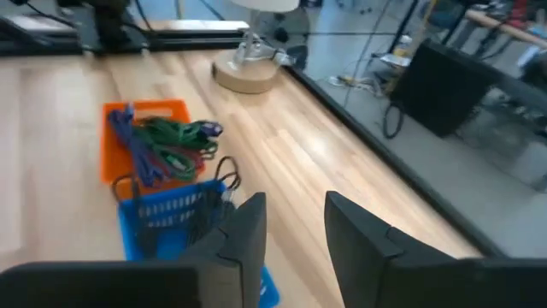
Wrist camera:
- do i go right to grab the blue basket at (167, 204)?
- No.
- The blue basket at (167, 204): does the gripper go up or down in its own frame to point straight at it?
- Down.
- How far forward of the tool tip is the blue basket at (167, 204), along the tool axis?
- 17.2 cm.
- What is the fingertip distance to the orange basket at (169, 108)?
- 36.0 cm.
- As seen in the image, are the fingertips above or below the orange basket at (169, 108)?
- Below.
